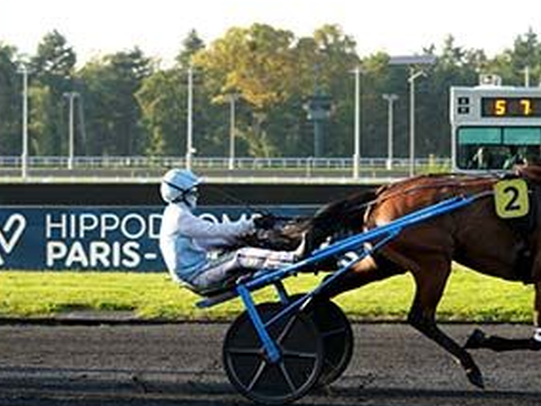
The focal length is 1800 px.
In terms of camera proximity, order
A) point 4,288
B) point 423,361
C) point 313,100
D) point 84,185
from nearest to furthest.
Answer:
point 423,361
point 4,288
point 84,185
point 313,100

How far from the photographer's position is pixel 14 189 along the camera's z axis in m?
32.7

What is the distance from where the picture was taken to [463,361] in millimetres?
11138

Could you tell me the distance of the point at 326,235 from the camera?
1124cm

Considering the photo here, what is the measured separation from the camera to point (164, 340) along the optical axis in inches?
592

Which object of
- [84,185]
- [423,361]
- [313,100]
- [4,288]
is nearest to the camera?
[423,361]

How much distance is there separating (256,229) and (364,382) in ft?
5.00

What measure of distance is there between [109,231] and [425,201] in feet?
32.1

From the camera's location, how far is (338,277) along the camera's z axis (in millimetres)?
10941

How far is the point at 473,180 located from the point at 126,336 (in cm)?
490

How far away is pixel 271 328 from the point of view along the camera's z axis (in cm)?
1075

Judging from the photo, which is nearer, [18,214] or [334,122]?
[18,214]

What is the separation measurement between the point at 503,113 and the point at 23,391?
69.5ft

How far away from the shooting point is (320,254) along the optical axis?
10814 mm

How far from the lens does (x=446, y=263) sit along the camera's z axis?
36.4ft

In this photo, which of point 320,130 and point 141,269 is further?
point 320,130

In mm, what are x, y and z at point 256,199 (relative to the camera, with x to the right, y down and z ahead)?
(-258, -69, 32471)

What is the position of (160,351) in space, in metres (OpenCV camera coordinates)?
(-0.85, 1.16, 14.04)

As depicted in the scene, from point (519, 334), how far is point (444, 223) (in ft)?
16.3

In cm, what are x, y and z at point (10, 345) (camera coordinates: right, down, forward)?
(-211, 116, 1459)

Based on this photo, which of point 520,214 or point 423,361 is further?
point 423,361

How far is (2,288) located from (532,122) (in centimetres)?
1480

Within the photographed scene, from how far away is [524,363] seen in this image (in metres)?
13.2
